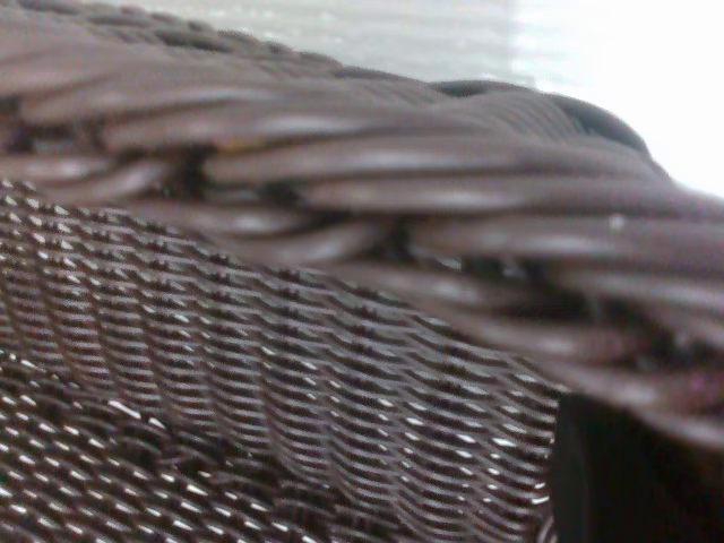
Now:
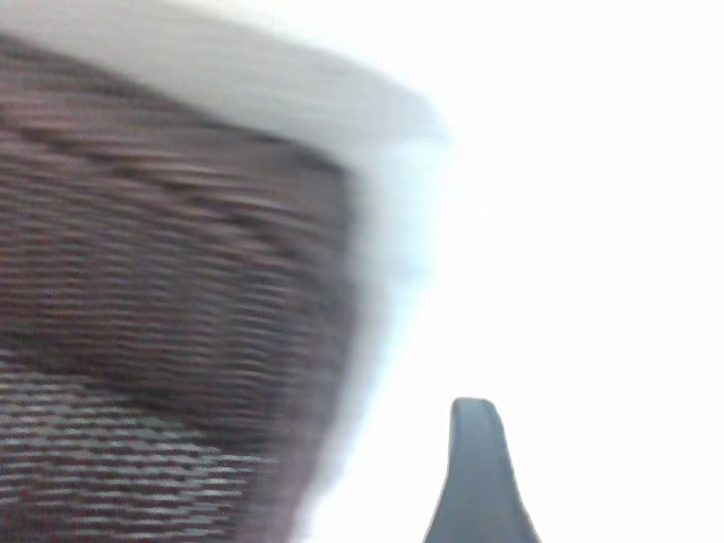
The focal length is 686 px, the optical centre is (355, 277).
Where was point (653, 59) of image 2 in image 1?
out of view
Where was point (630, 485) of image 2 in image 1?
out of view
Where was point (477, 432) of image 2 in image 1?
on the gripper
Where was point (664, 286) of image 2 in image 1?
out of view
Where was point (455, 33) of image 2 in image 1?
out of view
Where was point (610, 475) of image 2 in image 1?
out of view
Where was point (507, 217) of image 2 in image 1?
out of view
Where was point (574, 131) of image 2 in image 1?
out of view
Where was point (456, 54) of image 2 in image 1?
out of view
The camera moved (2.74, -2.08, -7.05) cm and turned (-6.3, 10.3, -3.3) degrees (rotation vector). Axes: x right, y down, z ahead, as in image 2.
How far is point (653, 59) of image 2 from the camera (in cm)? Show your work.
Same point in image 1: out of view, so can't triangulate
Depth by eye ≈ 22.3 cm
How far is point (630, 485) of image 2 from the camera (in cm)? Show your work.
Same point in image 1: out of view, so can't triangulate
Depth by eye ≈ 29.1 cm
